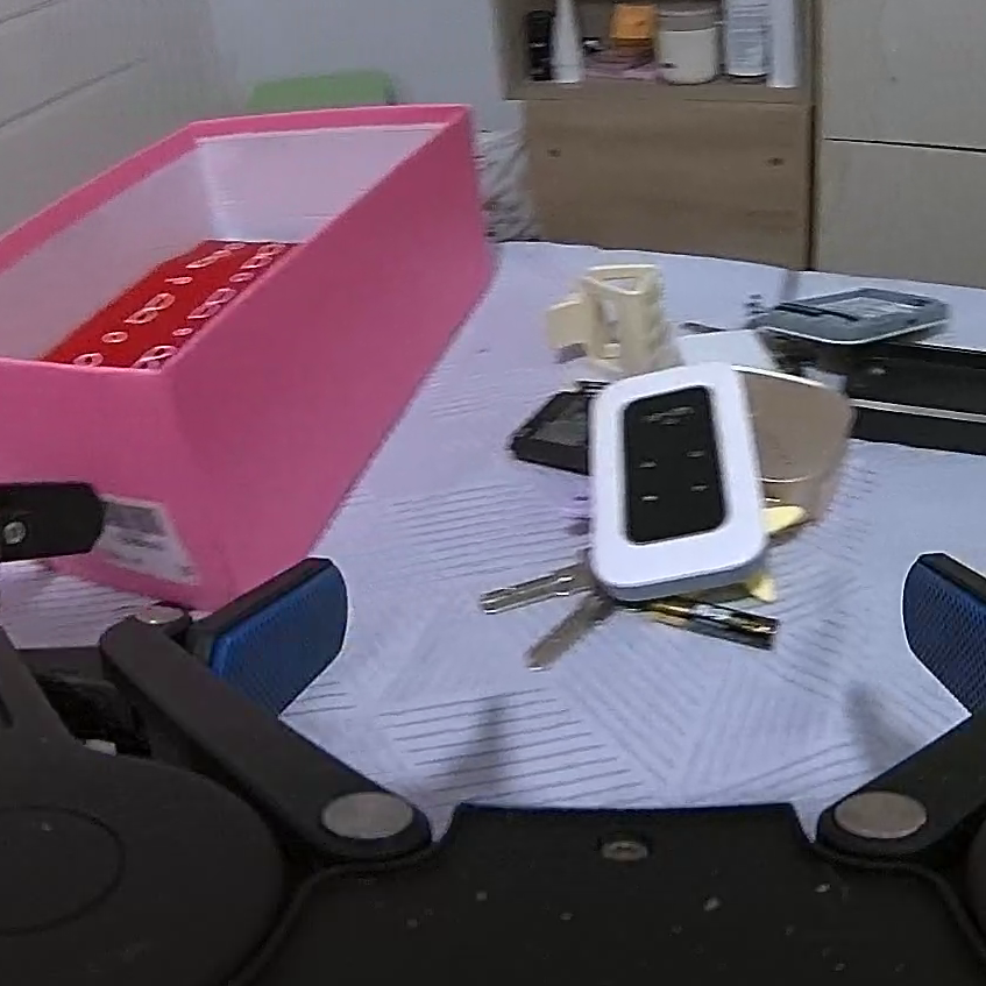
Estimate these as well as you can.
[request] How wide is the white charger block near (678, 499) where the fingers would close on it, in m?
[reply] About 0.061m across.
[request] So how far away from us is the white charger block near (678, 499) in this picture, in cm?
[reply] Approximately 30.6cm.
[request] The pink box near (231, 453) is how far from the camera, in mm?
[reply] Looks like 282mm.
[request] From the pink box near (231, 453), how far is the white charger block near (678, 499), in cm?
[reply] It's about 16.0cm.
